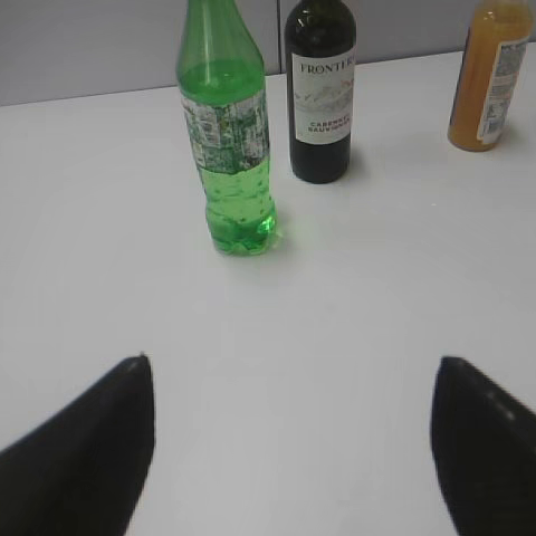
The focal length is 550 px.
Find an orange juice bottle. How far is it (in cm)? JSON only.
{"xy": [499, 32], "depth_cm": 49.9}
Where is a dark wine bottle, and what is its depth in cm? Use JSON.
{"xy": [321, 32], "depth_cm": 43.7}
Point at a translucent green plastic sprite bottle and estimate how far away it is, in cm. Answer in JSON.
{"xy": [219, 66], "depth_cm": 36.4}
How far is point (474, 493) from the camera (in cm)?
9.8
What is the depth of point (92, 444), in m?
0.087
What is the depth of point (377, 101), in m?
0.672
